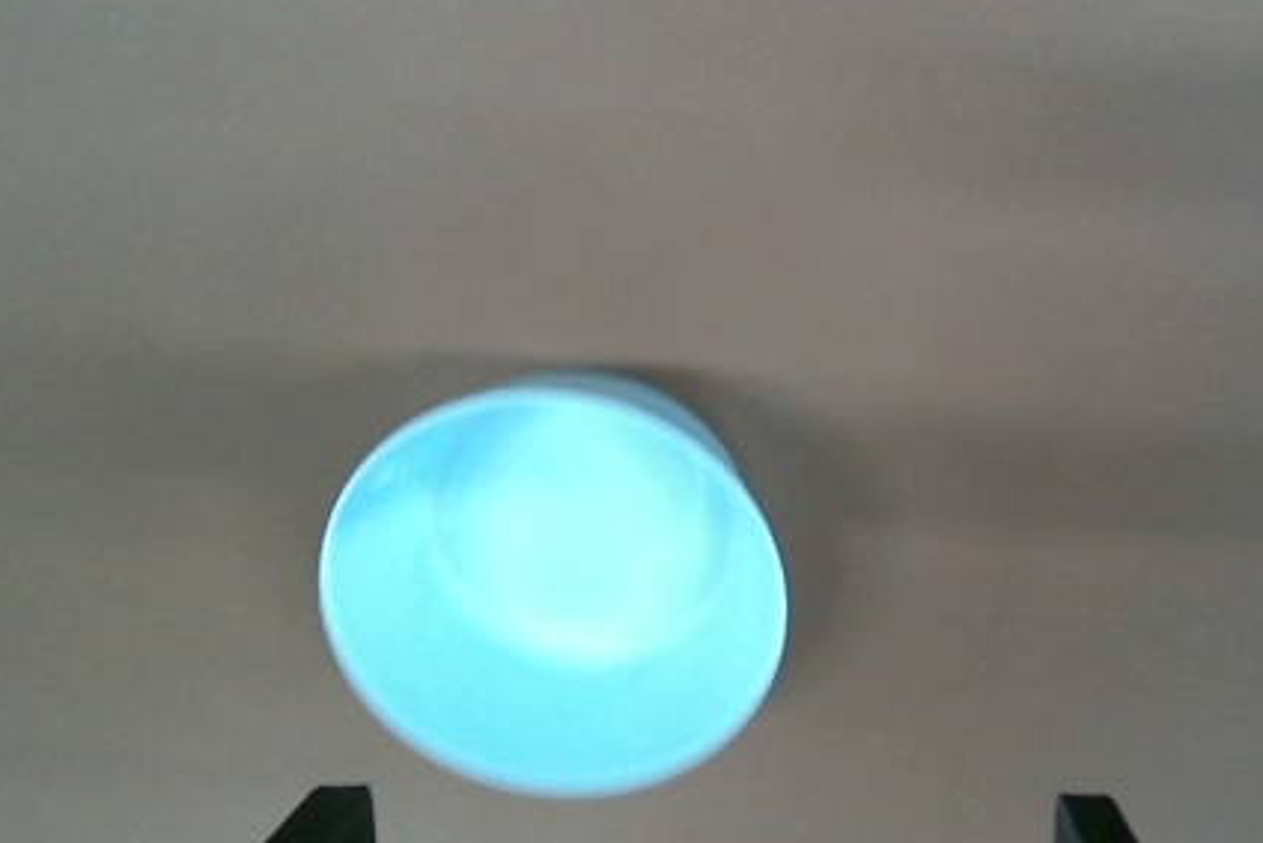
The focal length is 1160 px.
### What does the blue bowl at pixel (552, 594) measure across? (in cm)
11.7 centimeters

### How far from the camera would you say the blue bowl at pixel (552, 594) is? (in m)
0.344 meters

